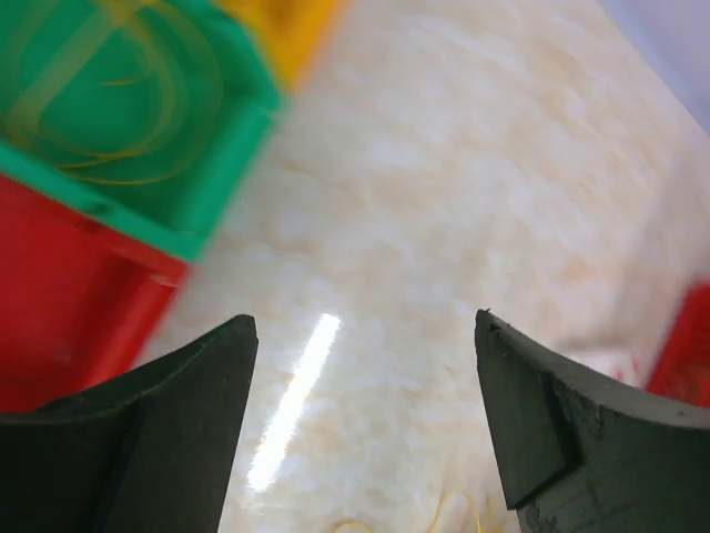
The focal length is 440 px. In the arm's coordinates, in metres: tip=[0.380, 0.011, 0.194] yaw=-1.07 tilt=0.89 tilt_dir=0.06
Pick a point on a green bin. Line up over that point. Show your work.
Green bin: at (237, 166)
Where the gripper would land: (250, 273)
Offset right in the picture ~ -0.013 m
Offset up in the picture ~ 0.071 m
Picture right, in the arm's axes = (cos(yaw), sin(yaw)) = (cos(-1.07), sin(-1.07)) = (0.480, -0.877)
Picture up, in the arm's axes = (-sin(yaw), cos(yaw)) = (0.877, 0.480)
Move = offset right * picture right + offset up * picture up = -0.013 * (0.480, -0.877) + 0.071 * (0.877, 0.480) = (0.056, 0.045) m
Target = tip + move = (0.380, 0.011) + (0.056, 0.045) = (0.436, 0.056) m
Distance to move = sqrt(0.056**2 + 0.045**2) = 0.072 m
Already lined up (within 0.02 m)? 0.072 >= 0.02, so no
